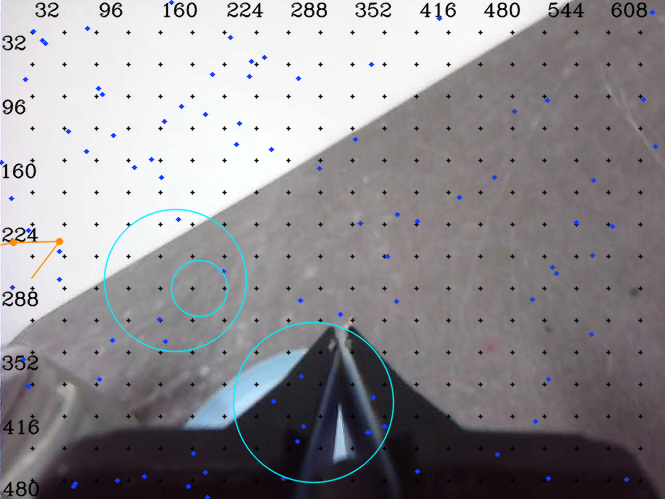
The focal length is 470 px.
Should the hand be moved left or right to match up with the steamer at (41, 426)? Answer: left
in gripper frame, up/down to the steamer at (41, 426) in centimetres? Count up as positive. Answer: -14.7
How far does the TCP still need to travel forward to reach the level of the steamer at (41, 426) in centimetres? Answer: 12.8
